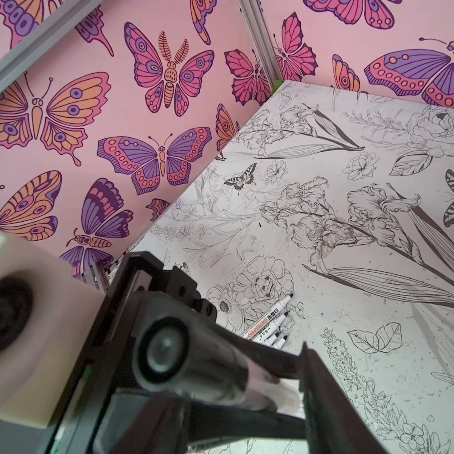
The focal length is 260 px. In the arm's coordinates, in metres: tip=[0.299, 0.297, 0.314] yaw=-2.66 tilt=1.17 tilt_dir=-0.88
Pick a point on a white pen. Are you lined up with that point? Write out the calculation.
White pen: at (268, 330)
Spot straight below the gripper: (350, 411)
Error right in the picture ≈ -0.095 m
Error up in the picture ≈ 0.098 m
Picture right, in the arm's axes = (cos(yaw), sin(yaw)) = (cos(-2.66), sin(-2.66)) = (-0.886, -0.463)
Picture up, in the arm's axes = (-sin(yaw), cos(yaw)) = (0.463, -0.886)
Move = error right × picture right + error up × picture up = -0.095 × (-0.886, -0.463) + 0.098 × (0.463, -0.886) = (0.130, -0.043) m
New position = tip + move = (0.299, 0.297) + (0.130, -0.043) = (0.429, 0.254) m
Length of the move = √(0.130² + (-0.043)²) = 0.137 m
Lined up (within 0.02 m)? 0.137 ≥ 0.02, so no
